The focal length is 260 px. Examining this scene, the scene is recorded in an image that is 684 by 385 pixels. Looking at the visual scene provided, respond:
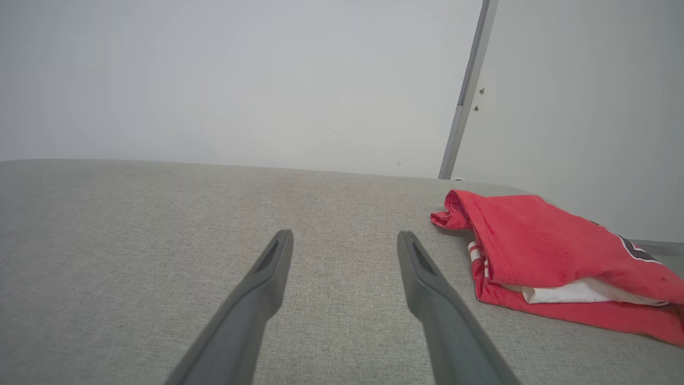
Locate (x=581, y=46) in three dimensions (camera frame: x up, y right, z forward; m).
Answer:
(0.321, 0.522, 0.551)

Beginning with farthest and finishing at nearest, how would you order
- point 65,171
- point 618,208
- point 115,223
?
point 618,208 > point 65,171 > point 115,223

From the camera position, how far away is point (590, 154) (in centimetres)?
66.6

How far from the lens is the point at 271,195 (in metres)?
0.350

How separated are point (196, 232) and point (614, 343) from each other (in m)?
0.387

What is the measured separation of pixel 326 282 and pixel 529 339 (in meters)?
0.165

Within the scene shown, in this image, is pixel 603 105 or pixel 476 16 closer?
pixel 476 16

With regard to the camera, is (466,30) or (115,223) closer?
(115,223)

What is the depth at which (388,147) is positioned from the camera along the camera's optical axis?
2.017 ft

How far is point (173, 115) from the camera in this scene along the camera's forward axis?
596mm

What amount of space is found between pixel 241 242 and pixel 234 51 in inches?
17.24

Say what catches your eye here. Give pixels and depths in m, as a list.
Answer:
- garment [539, 251]: 0.239 m

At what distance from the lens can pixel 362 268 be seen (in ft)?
0.810

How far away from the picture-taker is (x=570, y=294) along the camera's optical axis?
0.223 metres

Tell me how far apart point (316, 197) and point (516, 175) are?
61.5 cm

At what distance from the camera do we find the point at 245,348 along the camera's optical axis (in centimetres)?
6.6

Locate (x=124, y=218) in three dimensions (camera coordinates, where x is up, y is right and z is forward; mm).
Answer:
(-28, -242, 291)

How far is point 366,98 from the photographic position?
56.3 centimetres
